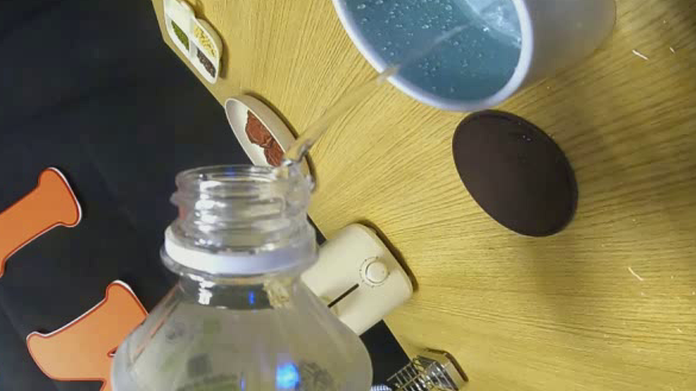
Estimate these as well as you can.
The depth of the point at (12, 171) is 0.612 meters.
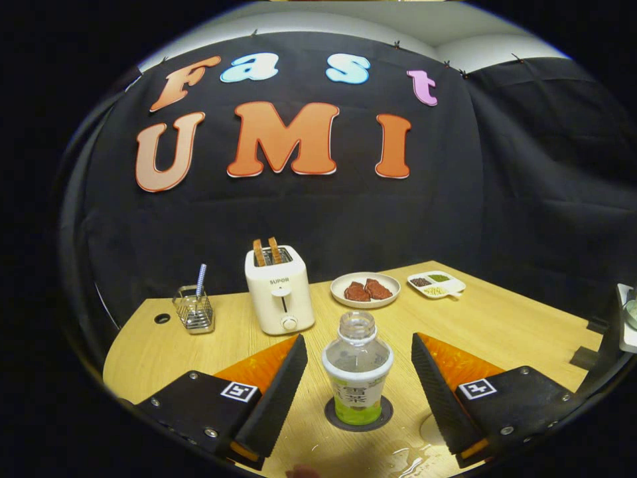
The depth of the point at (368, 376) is 0.109 meters.
